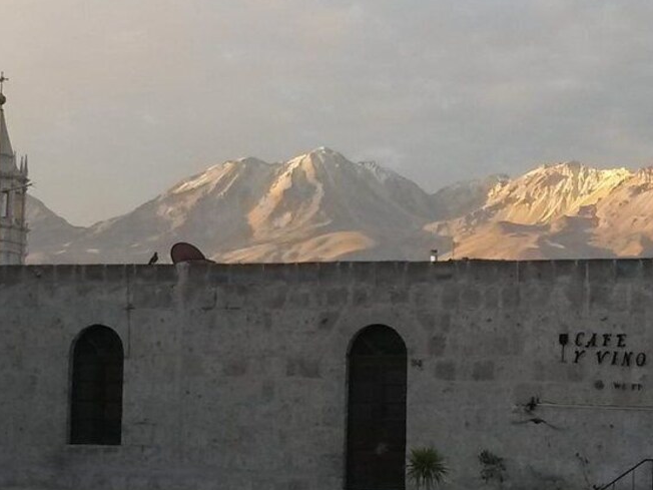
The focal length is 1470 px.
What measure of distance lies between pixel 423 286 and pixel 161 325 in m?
4.28

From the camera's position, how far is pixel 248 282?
2253 centimetres

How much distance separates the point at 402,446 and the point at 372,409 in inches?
28.2

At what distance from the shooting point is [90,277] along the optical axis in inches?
922

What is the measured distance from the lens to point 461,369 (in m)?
21.2

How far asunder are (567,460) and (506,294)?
250 centimetres

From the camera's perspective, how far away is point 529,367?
2091 cm

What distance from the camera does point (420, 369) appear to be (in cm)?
2140

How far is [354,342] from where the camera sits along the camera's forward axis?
21.9 metres

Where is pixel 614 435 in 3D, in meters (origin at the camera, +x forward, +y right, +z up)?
(20.44, 4.00, -2.65)

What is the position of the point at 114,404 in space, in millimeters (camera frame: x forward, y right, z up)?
(23307, -3360, -2526)

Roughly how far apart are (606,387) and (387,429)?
3.34 metres

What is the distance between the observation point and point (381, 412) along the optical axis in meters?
21.8

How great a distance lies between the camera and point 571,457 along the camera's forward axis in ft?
67.6

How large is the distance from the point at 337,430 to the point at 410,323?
1933 millimetres

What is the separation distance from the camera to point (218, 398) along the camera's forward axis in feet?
73.9

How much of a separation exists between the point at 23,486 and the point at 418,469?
21.9 ft

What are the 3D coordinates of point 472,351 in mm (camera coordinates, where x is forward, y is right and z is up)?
(21218, 2104, -1533)
